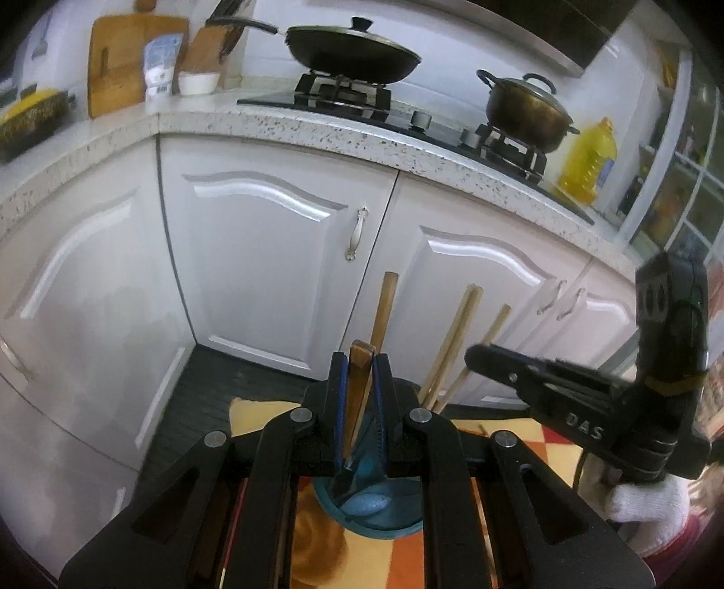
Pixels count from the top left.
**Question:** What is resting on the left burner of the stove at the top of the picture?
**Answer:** It is a black frying pan with a lid.

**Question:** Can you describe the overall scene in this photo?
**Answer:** This is a kitchen with pale cabinets below a speckled countertop, where cookware sits on a gas stove. In the foreground, a dark gripper is positioned over a container of wooden-handled utensils on a checkered surface. Another black gripper device marked with letters is held by a gloved hand on the right.

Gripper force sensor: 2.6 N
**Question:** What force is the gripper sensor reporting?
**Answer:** 2.6 N

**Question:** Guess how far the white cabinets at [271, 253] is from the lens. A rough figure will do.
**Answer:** About 52 cm from the camera.

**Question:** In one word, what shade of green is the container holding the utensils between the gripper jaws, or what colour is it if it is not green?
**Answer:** Blue

